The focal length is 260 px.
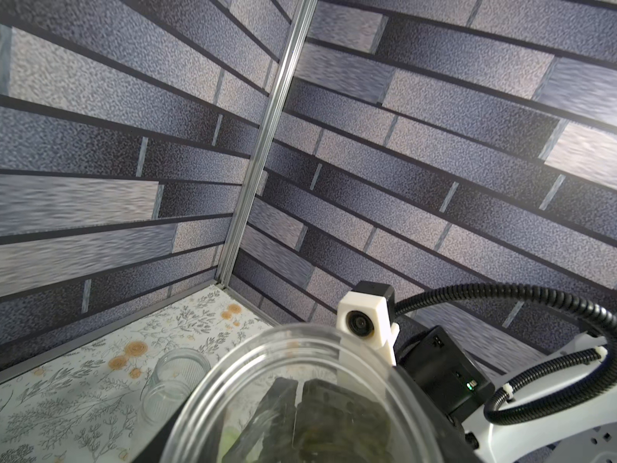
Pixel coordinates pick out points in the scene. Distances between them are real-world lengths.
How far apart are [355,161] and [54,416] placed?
28.42 inches

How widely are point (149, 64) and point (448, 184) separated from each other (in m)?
0.638

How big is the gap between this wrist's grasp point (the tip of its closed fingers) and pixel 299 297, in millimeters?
722

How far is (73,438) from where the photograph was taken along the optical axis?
359 millimetres

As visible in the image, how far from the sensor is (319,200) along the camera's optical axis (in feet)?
2.410

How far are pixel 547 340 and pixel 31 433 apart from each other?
0.935 m

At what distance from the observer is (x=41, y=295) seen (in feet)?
1.385

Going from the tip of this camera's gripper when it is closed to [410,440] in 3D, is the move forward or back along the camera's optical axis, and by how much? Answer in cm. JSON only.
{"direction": "back", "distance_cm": 1.9}

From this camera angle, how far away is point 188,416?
7.0 centimetres

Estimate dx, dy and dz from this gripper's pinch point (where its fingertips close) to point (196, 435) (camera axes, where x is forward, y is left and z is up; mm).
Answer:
(-25, 29, -3)

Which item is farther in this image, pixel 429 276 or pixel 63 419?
pixel 429 276

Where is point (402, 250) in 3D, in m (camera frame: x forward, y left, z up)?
(0.668, -0.238, -0.046)

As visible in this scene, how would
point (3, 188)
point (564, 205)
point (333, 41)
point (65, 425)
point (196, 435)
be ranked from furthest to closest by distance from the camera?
point (333, 41)
point (564, 205)
point (65, 425)
point (3, 188)
point (196, 435)

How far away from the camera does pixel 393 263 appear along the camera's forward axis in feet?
2.232

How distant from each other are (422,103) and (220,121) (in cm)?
47.6

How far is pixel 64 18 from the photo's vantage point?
317 mm

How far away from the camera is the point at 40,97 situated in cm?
32.6

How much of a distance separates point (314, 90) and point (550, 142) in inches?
21.08

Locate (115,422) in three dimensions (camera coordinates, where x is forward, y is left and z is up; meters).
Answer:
(0.395, 0.299, -0.276)

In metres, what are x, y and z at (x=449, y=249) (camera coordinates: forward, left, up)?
(0.627, -0.333, -0.041)

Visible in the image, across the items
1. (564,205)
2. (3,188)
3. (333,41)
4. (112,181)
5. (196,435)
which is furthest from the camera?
(333,41)

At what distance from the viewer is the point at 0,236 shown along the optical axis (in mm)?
347

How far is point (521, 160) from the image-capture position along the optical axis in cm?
55.5

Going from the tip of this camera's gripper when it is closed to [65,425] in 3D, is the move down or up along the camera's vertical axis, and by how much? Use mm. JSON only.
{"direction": "down", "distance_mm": 213}

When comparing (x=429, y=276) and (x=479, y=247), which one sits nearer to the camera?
(x=479, y=247)

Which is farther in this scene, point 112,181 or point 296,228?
point 296,228

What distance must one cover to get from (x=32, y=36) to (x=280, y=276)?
2.197 ft
